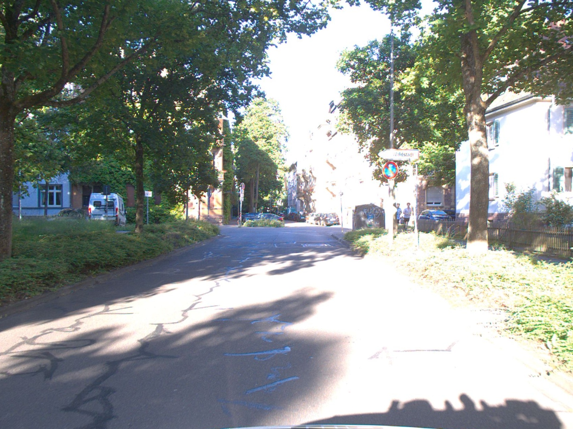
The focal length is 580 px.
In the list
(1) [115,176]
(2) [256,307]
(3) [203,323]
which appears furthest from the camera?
(1) [115,176]

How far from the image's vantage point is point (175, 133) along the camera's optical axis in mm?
23019

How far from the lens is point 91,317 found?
29.8 feet

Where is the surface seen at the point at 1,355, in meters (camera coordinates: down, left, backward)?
(1.50, 3.18, -6.58)

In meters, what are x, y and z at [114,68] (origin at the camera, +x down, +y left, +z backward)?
(-3.41, 4.20, -14.27)

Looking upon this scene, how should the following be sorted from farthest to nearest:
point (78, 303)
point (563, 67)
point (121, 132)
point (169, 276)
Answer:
point (121, 132), point (169, 276), point (563, 67), point (78, 303)

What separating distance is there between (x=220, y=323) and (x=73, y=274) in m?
6.26

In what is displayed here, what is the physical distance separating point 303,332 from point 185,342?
155 cm

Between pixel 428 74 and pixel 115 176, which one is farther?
pixel 115 176

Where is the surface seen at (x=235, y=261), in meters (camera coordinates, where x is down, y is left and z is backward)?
(1.42, 1.60, -18.36)

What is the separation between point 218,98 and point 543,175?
16714mm

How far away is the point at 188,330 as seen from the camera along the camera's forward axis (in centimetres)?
767

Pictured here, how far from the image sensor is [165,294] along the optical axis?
11.4 metres

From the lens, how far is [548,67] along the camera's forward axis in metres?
13.0

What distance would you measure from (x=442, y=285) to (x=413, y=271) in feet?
9.16

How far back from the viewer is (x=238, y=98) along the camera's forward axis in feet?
83.0

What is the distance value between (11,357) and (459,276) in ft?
24.8

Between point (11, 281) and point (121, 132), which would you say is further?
point (121, 132)

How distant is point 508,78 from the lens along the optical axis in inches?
524

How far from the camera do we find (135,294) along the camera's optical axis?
11.5 metres

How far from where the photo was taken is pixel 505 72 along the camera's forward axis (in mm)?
13241

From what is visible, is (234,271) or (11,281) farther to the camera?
(234,271)

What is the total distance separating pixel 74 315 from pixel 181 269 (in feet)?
23.4
